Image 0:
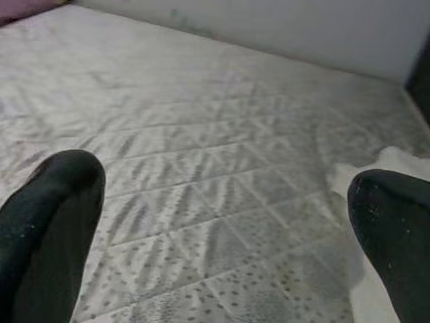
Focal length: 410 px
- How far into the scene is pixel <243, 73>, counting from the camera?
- 124.2cm
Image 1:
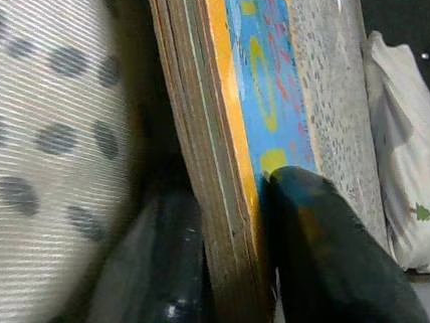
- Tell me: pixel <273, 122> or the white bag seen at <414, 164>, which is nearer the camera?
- Pixel <273, 122>
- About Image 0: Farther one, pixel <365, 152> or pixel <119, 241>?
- Pixel <365, 152>
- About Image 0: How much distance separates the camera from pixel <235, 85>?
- 114.8cm
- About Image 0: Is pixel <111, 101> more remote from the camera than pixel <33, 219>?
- Yes
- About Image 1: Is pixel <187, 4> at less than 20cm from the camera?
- Yes
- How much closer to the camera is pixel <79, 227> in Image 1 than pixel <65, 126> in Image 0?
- 73.5cm
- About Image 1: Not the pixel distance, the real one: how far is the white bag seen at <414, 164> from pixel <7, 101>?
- 111.6cm
